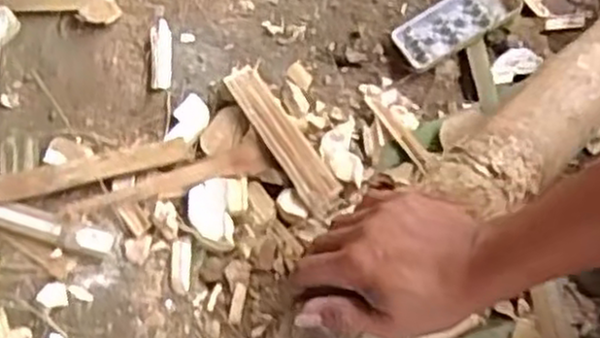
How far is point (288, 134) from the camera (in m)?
0.599
